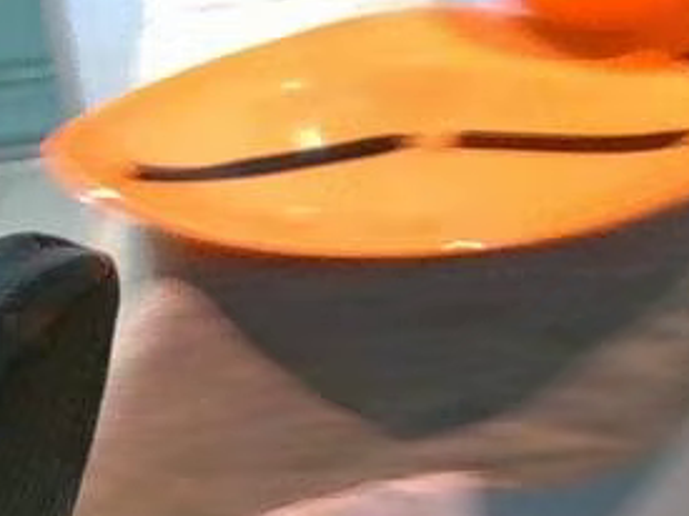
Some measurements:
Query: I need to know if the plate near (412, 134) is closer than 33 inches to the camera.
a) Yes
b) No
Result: a
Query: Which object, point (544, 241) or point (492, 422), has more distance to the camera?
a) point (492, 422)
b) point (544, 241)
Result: a
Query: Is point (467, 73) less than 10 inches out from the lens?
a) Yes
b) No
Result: b
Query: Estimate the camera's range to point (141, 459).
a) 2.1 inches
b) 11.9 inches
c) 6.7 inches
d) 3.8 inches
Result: b
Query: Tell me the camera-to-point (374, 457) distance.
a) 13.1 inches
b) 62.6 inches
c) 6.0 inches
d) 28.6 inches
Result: a
